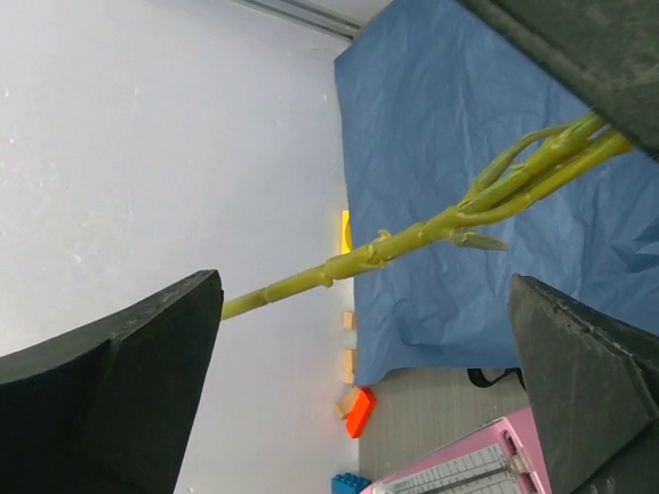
Relative to the pink metronome near x=473, y=470, is a rightward gripper move in the camera view a move toward or away from it?
(A) away from (B) toward
Answer:
B
Where should a robot be, right or left of the pink metronome near x=473, y=470, to push it away from the side edge of the picture it's nearest?
(A) right (B) left
Answer:
A
